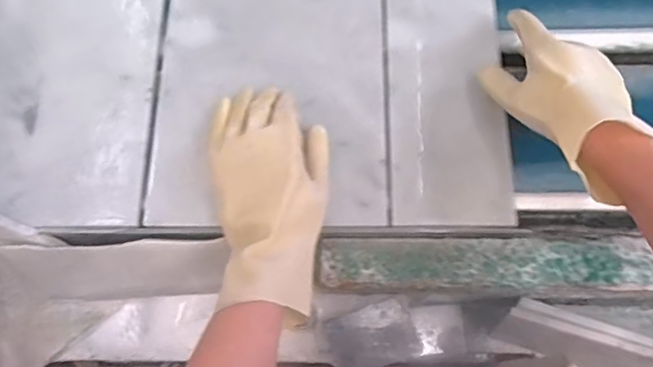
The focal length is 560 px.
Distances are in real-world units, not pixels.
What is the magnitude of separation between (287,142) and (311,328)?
0.179 metres

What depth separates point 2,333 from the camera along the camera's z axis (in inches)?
20.17

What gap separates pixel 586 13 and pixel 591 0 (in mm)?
12

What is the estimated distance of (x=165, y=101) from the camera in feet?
1.651

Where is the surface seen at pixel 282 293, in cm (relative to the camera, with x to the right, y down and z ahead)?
(-3.1, 7.8, 40.1)

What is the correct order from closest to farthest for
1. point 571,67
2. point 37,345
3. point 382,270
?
1. point 571,67
2. point 382,270
3. point 37,345

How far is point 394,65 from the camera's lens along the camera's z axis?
502mm

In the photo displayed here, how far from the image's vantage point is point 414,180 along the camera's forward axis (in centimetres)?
46.9

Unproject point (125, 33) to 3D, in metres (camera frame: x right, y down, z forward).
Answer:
(-0.190, -0.142, 0.529)

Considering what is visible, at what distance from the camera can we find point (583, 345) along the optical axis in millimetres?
715

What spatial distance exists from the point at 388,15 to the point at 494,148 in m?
0.158

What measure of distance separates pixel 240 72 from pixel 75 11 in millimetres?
180

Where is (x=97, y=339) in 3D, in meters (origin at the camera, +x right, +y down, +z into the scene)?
(-0.208, 0.141, 0.515)

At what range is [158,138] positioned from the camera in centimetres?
49.5

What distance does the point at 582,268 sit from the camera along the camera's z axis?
45.4 cm

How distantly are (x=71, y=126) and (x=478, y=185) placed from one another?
0.361m

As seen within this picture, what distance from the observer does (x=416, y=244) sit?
1.520 ft

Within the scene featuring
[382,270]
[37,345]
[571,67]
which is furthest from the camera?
[37,345]

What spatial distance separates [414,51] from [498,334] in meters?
0.442

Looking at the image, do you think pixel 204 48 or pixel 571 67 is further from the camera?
pixel 204 48

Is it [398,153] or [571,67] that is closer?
[571,67]

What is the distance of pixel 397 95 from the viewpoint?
493 mm

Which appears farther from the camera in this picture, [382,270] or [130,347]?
[130,347]
